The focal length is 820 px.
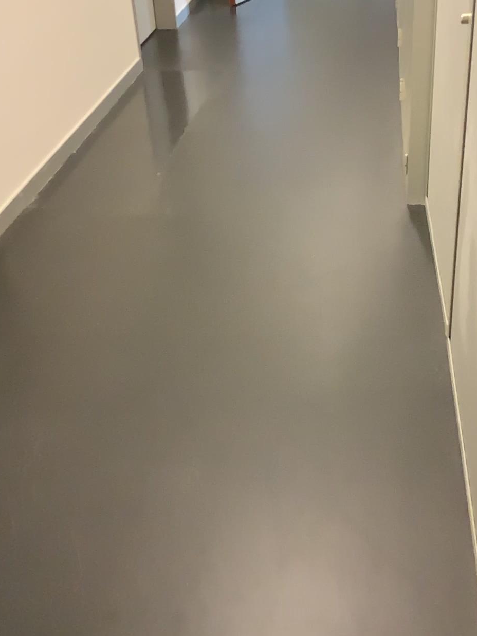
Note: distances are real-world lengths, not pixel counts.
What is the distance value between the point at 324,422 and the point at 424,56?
146 cm

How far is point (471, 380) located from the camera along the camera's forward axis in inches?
76.7

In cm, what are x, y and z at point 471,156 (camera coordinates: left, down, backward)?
(-56, -39, -193)

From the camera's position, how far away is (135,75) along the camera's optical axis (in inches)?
195

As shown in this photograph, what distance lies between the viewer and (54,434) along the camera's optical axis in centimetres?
225

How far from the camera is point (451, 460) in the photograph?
2.04m

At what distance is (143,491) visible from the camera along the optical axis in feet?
6.73

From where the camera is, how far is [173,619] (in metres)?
1.72

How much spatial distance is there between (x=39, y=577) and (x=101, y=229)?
173cm

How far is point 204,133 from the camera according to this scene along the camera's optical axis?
4124 mm

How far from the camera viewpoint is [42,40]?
12.0 ft

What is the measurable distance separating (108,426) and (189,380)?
0.93 ft

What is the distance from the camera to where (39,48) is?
361cm

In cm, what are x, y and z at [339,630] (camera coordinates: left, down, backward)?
(-21, 63, -167)

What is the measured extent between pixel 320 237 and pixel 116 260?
0.78 metres

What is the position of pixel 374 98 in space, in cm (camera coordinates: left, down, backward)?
(-76, -122, -449)

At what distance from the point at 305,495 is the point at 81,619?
1.91ft

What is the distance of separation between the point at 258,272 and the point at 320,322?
400 mm
